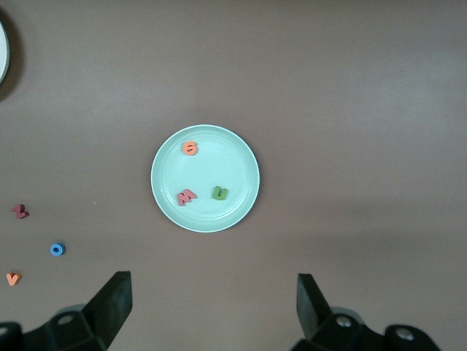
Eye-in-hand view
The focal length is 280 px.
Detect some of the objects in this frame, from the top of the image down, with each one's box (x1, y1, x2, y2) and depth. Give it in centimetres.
- turquoise plate: [151, 124, 260, 233], 53.3 cm
- orange letter: [182, 141, 198, 156], 52.2 cm
- orange letter: [7, 273, 21, 286], 56.9 cm

